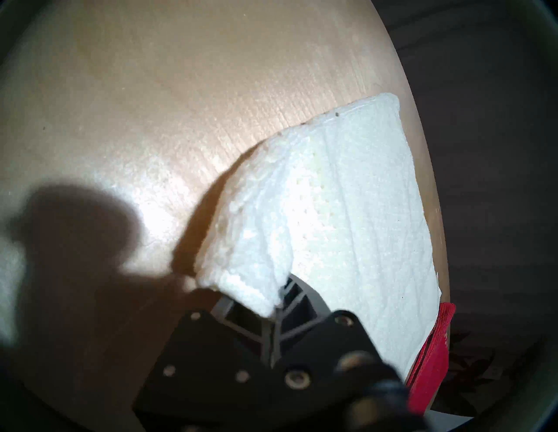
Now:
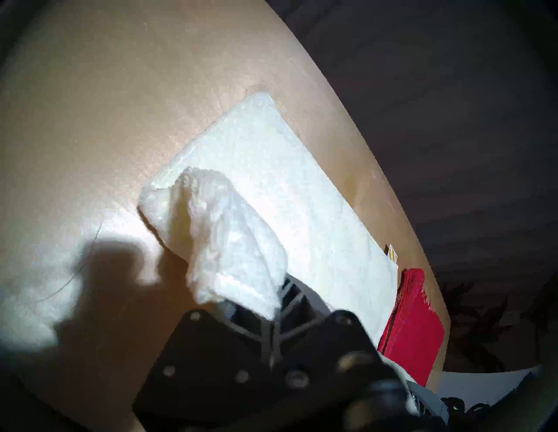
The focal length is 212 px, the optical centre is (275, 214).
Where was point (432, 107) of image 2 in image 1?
[476, 160]
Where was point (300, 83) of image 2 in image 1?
[408, 112]
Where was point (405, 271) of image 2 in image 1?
[441, 303]
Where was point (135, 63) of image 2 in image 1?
[326, 46]
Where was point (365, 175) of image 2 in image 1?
[433, 207]
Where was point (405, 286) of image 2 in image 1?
[441, 315]
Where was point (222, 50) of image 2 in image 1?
[371, 63]
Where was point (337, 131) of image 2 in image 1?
[423, 162]
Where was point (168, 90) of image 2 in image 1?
[346, 83]
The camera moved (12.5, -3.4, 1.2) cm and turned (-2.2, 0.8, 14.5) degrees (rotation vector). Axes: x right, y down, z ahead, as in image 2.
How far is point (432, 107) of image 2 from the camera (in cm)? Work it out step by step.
Match in image 1: (476, 160)
Lens distortion: too large to triangulate
Depth ≈ 69.7 cm
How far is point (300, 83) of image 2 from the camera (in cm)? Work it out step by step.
Match in image 1: (408, 112)
Lens distortion: too large to triangulate
Depth ≈ 29.7 cm
